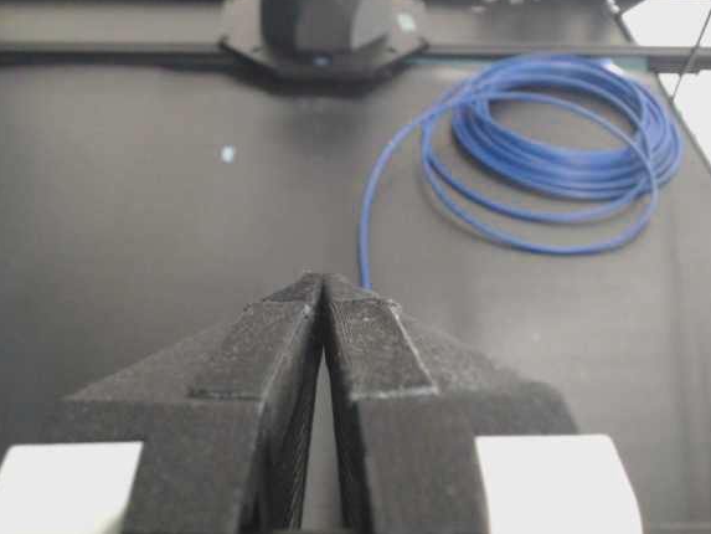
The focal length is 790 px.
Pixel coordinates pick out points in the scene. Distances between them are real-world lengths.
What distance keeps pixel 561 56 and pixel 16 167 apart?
1.193 ft

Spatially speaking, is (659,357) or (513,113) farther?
(513,113)

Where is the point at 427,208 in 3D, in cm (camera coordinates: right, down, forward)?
(4.1, -3.4, 45.1)

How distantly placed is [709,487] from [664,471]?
1.7 centimetres

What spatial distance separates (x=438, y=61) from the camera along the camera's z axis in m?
0.577

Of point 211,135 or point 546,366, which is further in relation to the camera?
point 211,135

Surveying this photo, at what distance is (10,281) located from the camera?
389 mm

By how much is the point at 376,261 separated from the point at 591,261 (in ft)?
0.374

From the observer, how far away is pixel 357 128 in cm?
50.8

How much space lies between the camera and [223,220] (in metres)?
0.432

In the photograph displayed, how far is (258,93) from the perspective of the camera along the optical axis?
1.770ft

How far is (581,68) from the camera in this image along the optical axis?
1.747 feet

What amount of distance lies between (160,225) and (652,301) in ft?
0.850

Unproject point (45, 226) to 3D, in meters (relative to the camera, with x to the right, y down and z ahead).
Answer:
(-0.168, -0.022, 0.423)

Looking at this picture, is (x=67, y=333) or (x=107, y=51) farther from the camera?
(x=107, y=51)

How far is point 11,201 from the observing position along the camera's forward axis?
43.8 cm

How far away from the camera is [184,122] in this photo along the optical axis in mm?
508

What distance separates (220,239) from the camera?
0.420 meters

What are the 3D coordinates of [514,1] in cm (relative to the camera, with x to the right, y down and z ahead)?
(12.8, -21.4, 63.9)

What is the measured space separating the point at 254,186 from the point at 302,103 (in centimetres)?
10.0

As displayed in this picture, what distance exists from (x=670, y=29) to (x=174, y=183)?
15.68 inches
